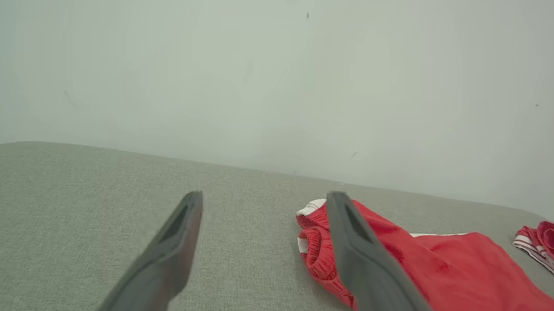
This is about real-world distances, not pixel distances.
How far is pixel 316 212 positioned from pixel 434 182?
0.52 m

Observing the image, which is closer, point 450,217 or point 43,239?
point 43,239

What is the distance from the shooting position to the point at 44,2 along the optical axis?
46.9 cm

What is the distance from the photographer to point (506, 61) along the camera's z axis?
63.3 centimetres

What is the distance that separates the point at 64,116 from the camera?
0.55 metres

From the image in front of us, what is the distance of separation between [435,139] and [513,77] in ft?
0.62

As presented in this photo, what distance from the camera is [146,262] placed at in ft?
0.24

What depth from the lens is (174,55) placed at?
21.01 inches

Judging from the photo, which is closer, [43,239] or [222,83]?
[43,239]

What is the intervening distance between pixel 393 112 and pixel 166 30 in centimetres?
45.5

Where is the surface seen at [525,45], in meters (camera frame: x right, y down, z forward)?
(0.485, -0.216, 0.624)

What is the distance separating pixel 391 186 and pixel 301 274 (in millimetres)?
499

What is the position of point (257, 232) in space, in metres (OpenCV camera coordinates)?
(-0.022, 0.083, 0.329)

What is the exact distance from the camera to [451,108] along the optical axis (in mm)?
661

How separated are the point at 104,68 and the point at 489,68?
725 mm

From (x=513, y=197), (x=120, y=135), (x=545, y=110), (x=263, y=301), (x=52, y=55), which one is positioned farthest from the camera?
(x=513, y=197)

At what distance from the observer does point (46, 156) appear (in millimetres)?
385

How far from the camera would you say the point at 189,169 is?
43.7 cm

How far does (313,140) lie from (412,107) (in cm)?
20.9

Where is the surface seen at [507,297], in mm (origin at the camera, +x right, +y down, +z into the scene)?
(219, 135, 294)

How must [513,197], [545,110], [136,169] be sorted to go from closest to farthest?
[136,169] < [545,110] < [513,197]

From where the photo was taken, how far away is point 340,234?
8.6 centimetres

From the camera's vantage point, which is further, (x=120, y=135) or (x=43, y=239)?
(x=120, y=135)
